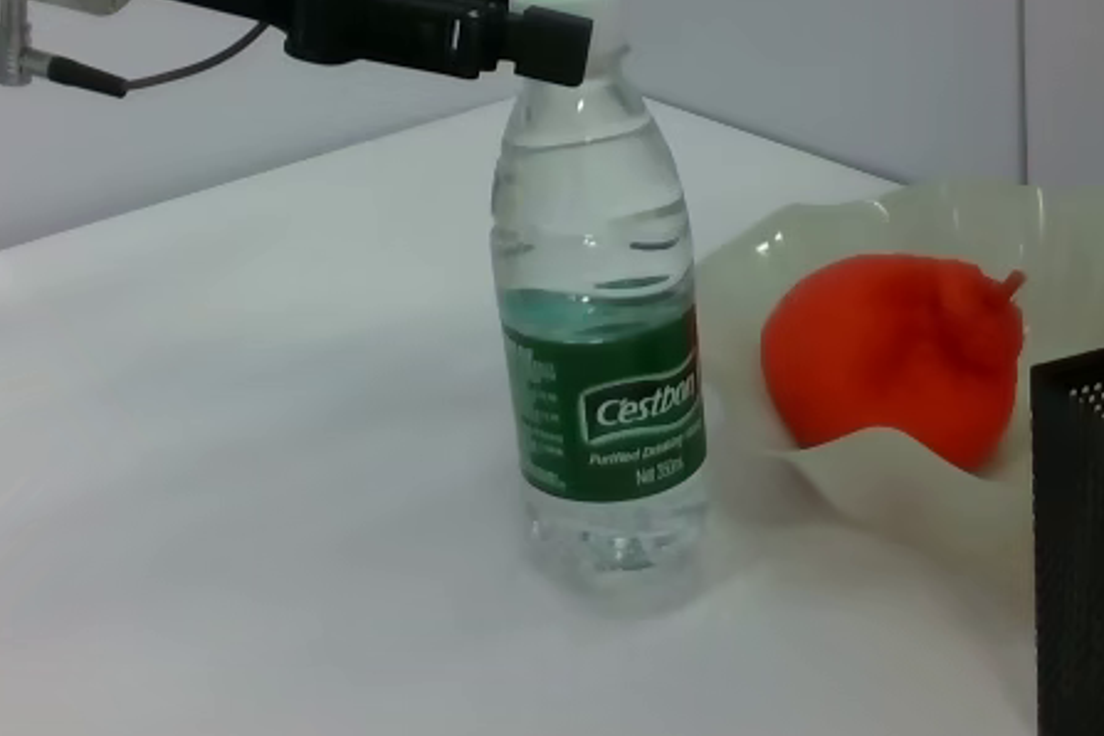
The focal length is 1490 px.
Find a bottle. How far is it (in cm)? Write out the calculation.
Location: (591, 250)
Endpoints: (499, 293), (693, 269)
Size in pixels = √((693 - 499)² + (293 - 269)²) = 195 px
Real size ≈ 5.9 cm
Distance from the camera = focal length · real size / size in pixels = 1490 · 5.9 / 195 = 45.1 cm
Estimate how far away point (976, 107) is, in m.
0.703
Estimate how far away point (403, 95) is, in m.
0.986
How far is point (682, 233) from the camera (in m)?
0.451
